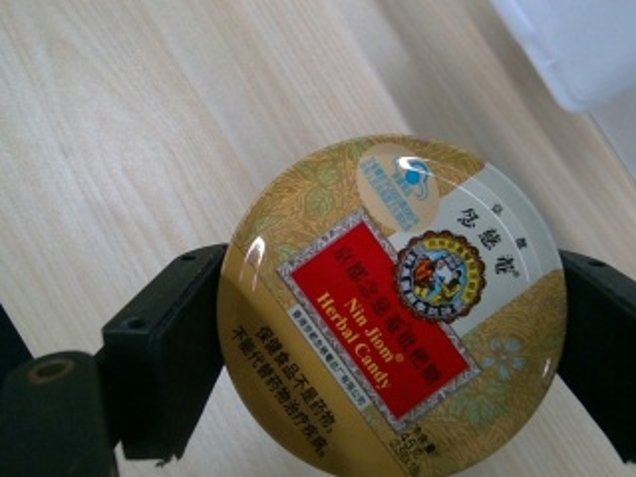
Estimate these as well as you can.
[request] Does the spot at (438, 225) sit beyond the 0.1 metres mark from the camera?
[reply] no
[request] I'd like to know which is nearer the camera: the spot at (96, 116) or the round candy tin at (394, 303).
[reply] the round candy tin at (394, 303)
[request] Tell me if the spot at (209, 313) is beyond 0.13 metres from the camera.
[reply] no
